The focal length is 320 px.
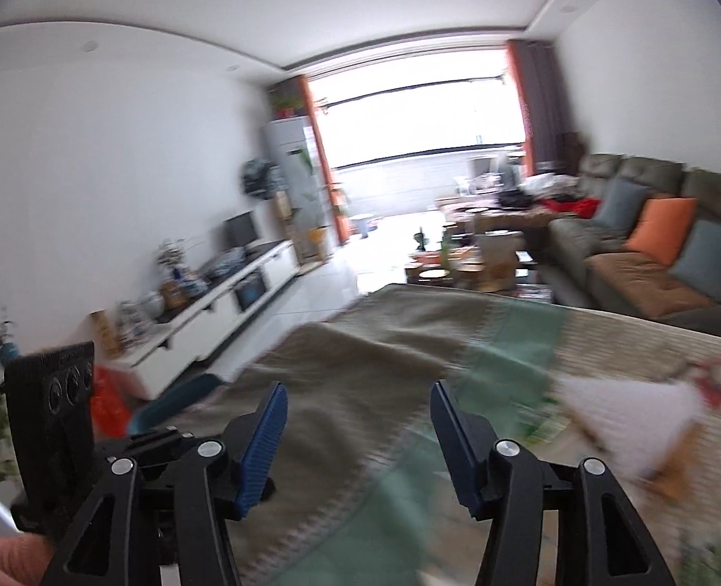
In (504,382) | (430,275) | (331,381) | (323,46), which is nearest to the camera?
(504,382)

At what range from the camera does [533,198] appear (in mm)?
2301

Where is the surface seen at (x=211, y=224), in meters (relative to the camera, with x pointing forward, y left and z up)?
(2.372, 1.231, 0.577)

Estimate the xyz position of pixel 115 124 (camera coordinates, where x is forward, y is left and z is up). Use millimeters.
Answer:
(1383, 1609, 1153)

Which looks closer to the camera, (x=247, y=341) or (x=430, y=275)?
(x=430, y=275)

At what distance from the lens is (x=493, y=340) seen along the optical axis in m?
0.330

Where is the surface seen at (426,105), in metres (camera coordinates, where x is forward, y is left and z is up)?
(4.066, -0.993, 2.825)

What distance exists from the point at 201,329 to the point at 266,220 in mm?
1687

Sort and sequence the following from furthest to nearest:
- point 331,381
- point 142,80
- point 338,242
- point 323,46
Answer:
point 338,242, point 323,46, point 142,80, point 331,381

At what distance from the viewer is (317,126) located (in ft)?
10.747

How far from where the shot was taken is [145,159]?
1689 millimetres

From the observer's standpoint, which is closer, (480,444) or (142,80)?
(480,444)

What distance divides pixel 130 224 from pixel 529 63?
13.017 ft

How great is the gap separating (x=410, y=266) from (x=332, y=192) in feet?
8.511

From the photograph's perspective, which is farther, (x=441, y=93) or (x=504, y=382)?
(x=441, y=93)

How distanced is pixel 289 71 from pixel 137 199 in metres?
2.397

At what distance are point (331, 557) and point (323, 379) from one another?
197 mm

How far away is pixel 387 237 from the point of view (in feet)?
12.220

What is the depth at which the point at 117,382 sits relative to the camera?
1.284 metres

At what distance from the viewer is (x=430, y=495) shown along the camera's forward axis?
0.184m

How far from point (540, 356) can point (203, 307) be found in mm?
1923

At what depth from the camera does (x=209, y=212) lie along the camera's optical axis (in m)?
2.343

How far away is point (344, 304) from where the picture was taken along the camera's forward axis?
227.3 cm
